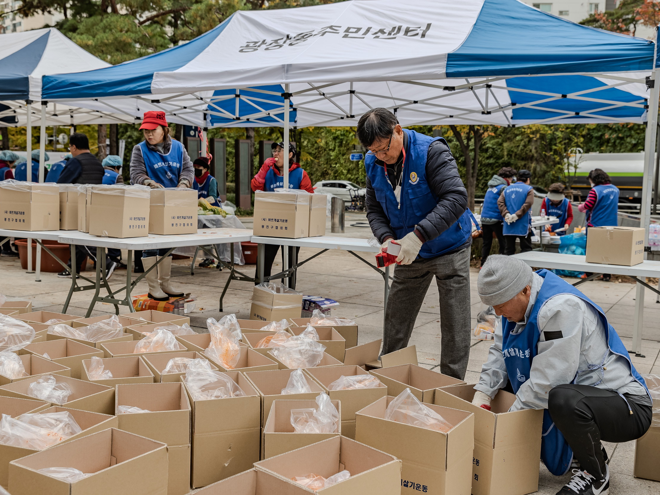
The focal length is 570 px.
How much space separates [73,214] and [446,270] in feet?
12.0

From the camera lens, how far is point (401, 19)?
5472 mm

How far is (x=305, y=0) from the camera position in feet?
54.5

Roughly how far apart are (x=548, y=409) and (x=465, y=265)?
1.19 m

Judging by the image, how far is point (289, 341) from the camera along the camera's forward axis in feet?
10.4

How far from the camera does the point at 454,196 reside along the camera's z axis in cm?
314

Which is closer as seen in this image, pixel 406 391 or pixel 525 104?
pixel 406 391

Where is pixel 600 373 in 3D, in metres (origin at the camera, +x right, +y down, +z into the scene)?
(1.15, 0.53, 2.37)

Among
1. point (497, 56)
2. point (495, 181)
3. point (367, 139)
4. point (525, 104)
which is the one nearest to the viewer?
point (367, 139)

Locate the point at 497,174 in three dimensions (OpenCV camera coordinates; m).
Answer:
(2.77, -1.20, 9.27)

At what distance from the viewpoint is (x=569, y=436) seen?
2309mm

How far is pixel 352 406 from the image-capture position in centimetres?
248

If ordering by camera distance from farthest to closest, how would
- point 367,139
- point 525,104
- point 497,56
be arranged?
point 525,104 > point 497,56 > point 367,139

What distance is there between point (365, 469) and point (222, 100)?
27.8 feet

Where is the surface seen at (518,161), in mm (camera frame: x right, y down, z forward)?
(9708, -4447, 28912)

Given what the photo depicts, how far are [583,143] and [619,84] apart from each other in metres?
25.2

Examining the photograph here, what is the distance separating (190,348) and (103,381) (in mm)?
691

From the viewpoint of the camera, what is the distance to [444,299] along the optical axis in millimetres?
3409

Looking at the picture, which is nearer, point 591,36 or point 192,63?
point 591,36

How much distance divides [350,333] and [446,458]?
5.76 ft

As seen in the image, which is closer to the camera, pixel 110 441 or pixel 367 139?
pixel 110 441

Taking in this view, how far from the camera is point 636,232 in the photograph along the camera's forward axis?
4157mm

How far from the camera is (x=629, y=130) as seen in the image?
85.5 ft
